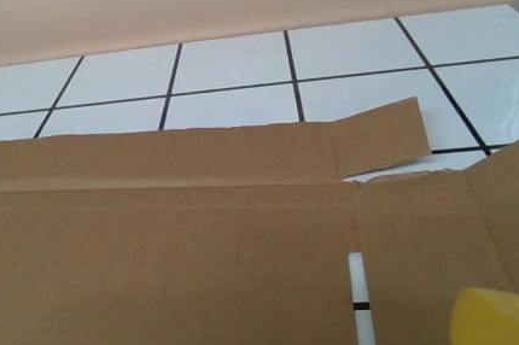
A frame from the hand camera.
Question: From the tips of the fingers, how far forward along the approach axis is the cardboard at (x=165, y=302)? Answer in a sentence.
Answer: In the gripper's forward direction, the gap from the tips to the cardboard at (x=165, y=302) measures 9.9 centimeters.

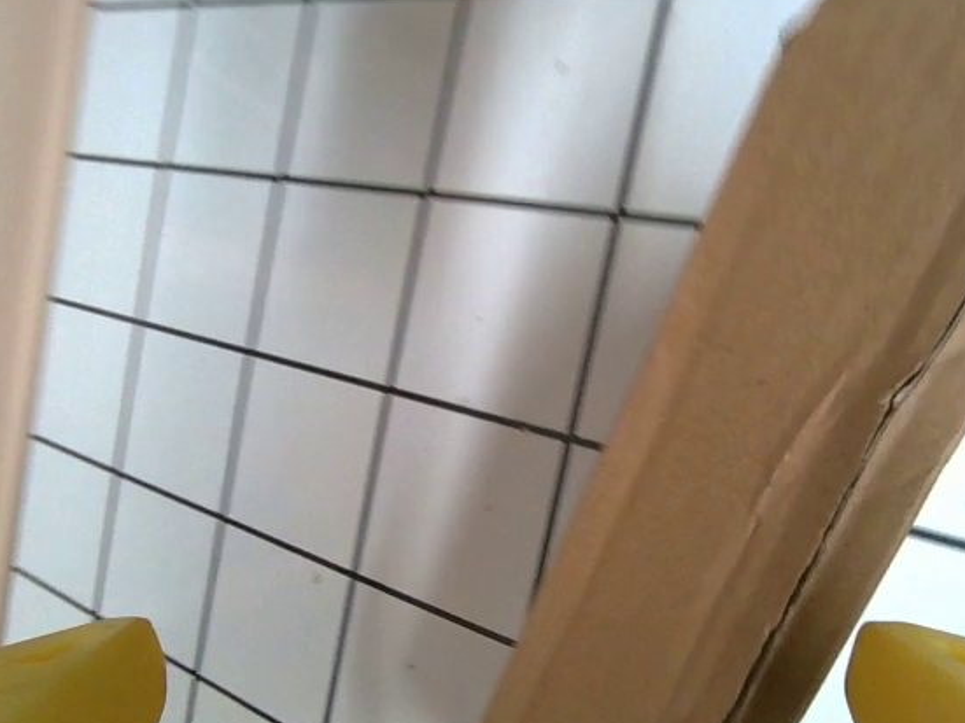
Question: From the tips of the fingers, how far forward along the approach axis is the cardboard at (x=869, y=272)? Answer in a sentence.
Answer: In the gripper's forward direction, the gap from the tips to the cardboard at (x=869, y=272) measures 3.3 centimeters.

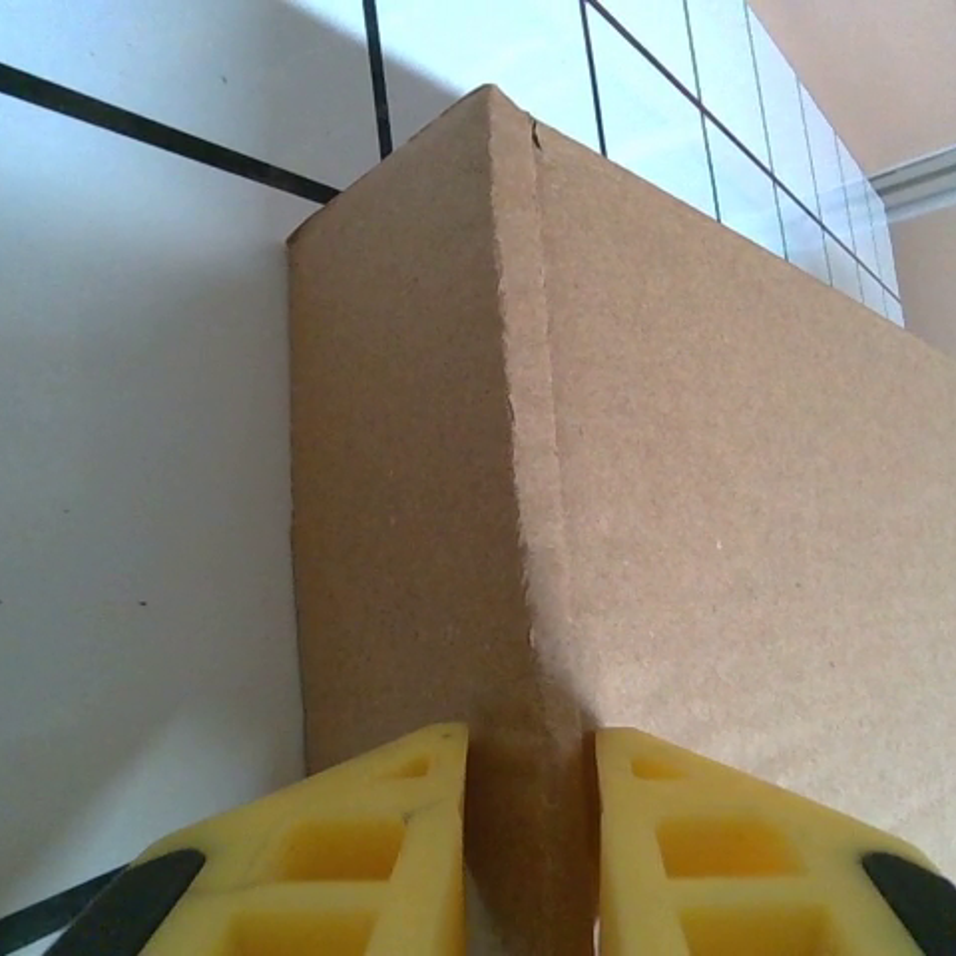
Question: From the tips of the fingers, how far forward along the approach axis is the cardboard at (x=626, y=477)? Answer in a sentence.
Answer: In the gripper's forward direction, the gap from the tips to the cardboard at (x=626, y=477) measures 2.9 centimeters.

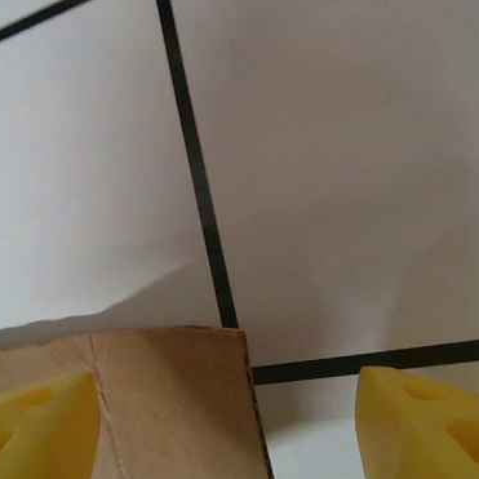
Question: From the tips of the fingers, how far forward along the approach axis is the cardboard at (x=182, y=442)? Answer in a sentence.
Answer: In the gripper's forward direction, the gap from the tips to the cardboard at (x=182, y=442) measures 1.1 centimeters.

